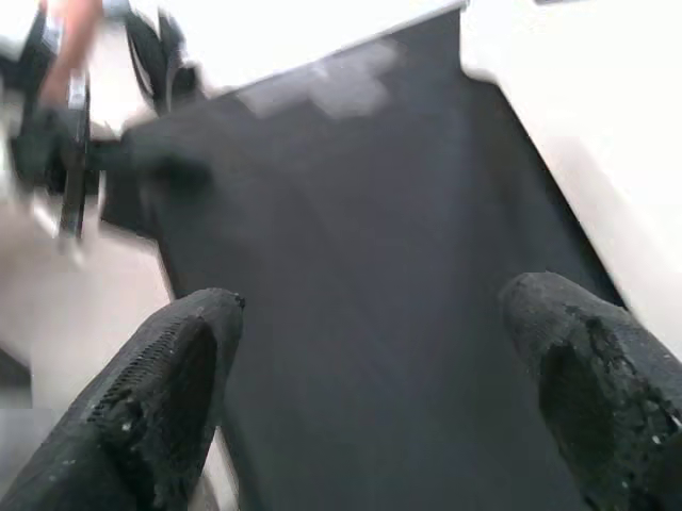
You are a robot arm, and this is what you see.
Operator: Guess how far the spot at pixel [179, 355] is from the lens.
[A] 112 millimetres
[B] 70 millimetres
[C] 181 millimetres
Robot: B
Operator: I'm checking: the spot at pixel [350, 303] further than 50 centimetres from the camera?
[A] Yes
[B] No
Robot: B
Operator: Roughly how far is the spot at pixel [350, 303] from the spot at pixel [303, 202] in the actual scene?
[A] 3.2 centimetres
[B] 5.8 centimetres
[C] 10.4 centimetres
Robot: C
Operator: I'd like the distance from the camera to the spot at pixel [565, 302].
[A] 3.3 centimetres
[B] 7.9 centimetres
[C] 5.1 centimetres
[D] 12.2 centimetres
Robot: B
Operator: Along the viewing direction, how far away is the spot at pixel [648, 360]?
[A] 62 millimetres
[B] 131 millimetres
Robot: A
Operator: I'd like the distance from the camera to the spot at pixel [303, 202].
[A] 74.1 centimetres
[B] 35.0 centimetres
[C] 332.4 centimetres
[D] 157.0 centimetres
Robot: B
